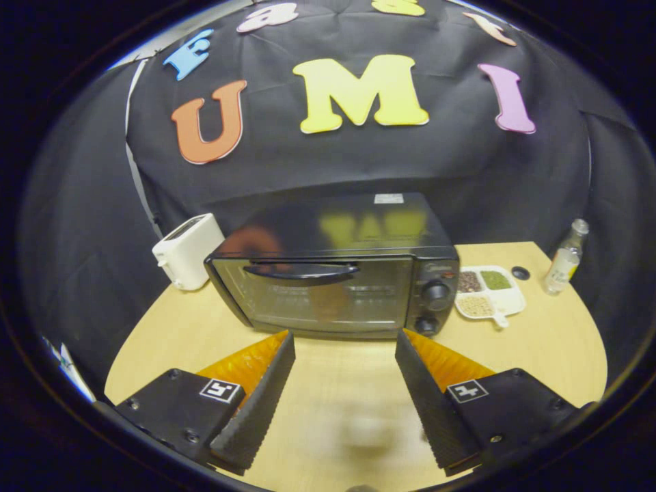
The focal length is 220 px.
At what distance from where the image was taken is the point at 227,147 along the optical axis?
584mm

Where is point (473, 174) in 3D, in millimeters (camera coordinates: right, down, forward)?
(418, -246, 509)

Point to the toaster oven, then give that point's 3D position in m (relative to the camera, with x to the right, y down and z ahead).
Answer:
[336, 273], at (0.008, 0.032, 0.224)

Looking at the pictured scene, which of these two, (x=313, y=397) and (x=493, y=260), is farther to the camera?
(x=493, y=260)

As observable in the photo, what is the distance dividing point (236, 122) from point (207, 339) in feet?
2.26

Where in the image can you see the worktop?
(349, 383)

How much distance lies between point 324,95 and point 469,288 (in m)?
0.67

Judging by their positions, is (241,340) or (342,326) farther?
(241,340)

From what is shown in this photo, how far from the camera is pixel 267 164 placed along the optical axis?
1.994ft

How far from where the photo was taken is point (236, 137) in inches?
22.31

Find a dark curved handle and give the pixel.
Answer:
[301,271]

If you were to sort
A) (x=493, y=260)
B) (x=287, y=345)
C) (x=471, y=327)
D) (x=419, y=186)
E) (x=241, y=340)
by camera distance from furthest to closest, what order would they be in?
(x=419, y=186) > (x=493, y=260) > (x=241, y=340) > (x=471, y=327) > (x=287, y=345)

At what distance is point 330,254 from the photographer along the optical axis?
240mm

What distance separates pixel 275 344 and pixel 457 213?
651mm

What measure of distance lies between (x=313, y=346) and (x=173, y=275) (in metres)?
0.45

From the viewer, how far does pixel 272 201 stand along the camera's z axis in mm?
664

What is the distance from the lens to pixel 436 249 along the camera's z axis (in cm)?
21.2

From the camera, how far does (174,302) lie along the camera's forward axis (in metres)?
0.50

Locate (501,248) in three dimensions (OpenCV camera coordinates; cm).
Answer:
(47.4, 0.5, 46.8)

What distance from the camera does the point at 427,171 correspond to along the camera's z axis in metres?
0.54
